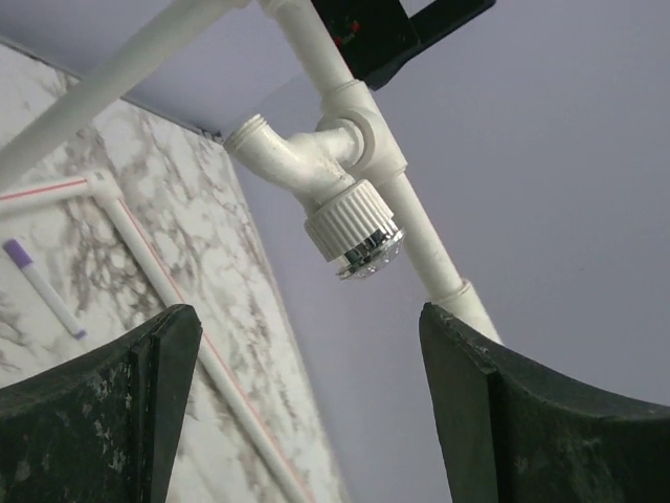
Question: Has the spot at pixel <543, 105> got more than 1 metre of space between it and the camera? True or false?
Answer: false

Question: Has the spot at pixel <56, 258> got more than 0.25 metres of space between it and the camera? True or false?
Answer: true

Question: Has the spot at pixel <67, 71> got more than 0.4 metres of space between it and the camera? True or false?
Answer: true

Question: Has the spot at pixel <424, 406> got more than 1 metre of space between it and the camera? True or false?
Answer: false

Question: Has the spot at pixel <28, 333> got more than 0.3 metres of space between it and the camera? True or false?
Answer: true

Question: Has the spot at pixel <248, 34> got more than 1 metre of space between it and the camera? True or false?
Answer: false

